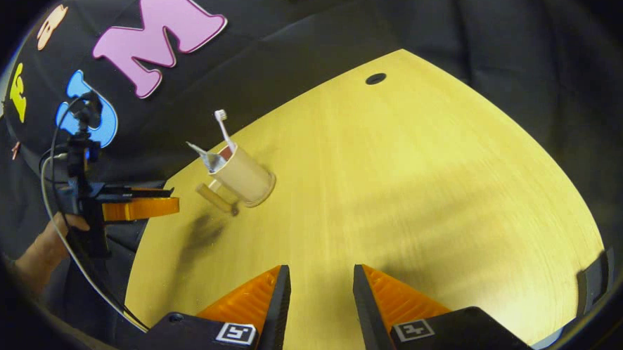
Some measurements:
- how far is the spot at pixel (410, 169) from the spot at pixel (298, 169) in real life
- approx. 7.1 inches
- What is the Euclidean distance between the spot at pixel (342, 179) and the cup at (244, 179)?
- approx. 6.0 inches
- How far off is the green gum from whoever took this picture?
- I can't find the green gum in this picture.
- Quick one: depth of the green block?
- There isn't a green block in this view.
- please estimate depth for the spot at pixel (332, 182)
- approx. 11.6 inches
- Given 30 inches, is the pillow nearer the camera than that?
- This photo doesn't show any pillow.
